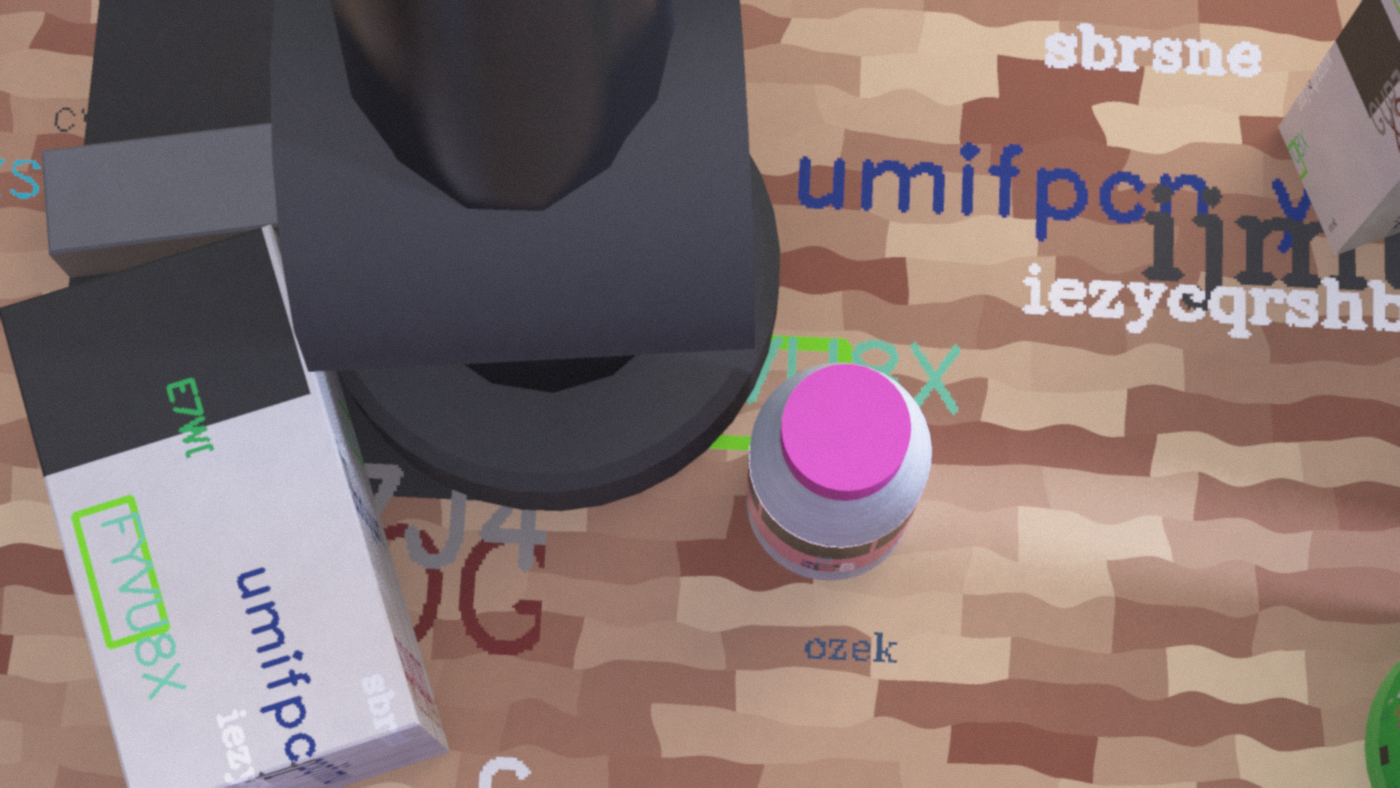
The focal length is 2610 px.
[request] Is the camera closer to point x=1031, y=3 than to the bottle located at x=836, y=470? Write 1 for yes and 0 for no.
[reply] 0
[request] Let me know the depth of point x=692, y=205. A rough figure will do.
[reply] The camera is 55 cm from point x=692, y=205.
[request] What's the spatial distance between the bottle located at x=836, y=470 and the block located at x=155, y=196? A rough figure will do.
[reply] I get 21 cm.
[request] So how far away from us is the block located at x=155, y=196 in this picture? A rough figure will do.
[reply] Somewhere near 69 cm.
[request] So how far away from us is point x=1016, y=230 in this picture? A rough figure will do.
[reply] It's 71 cm away.
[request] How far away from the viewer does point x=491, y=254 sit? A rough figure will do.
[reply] Around 55 cm.
